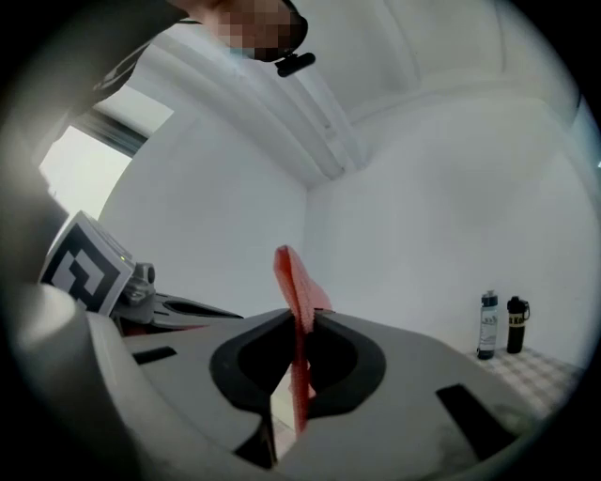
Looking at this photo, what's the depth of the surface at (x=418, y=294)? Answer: around 53.4 cm
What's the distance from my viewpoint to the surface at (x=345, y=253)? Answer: around 83.7 cm
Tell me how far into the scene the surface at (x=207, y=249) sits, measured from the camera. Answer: around 58.1 cm
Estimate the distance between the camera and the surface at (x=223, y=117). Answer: around 63.0 cm
